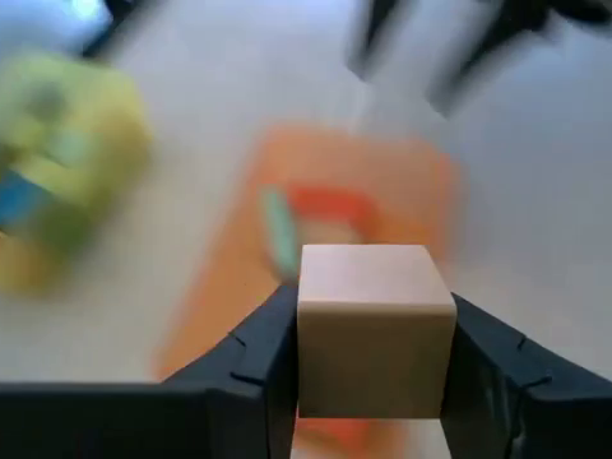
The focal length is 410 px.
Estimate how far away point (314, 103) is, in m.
0.382
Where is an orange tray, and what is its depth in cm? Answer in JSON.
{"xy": [412, 191], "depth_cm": 28.8}
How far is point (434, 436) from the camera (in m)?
0.238
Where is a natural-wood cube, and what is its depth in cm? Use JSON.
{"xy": [376, 329], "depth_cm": 7.9}
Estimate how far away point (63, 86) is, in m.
0.359
